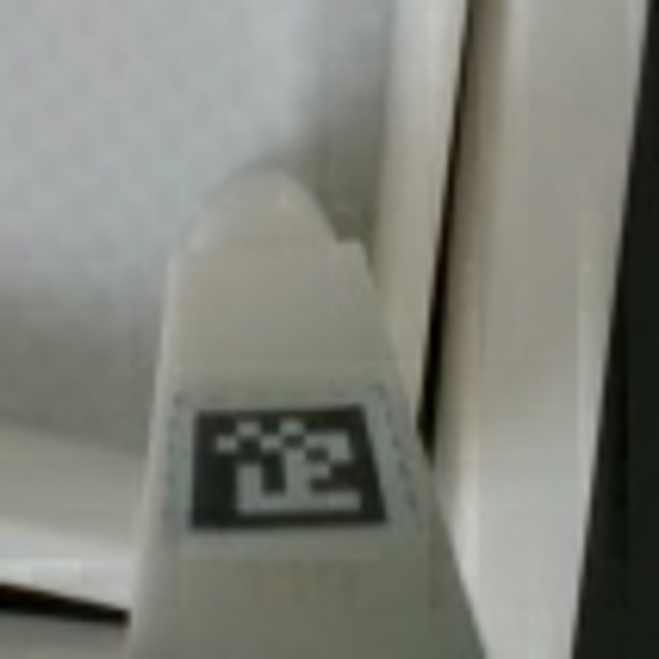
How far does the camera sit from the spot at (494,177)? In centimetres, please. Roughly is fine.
16 cm

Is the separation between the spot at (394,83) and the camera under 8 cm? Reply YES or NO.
NO

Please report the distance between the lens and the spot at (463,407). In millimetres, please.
170 mm

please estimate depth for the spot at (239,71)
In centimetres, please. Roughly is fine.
18 cm

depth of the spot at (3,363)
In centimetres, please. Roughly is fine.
19 cm

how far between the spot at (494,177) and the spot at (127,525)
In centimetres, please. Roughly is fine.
8 cm

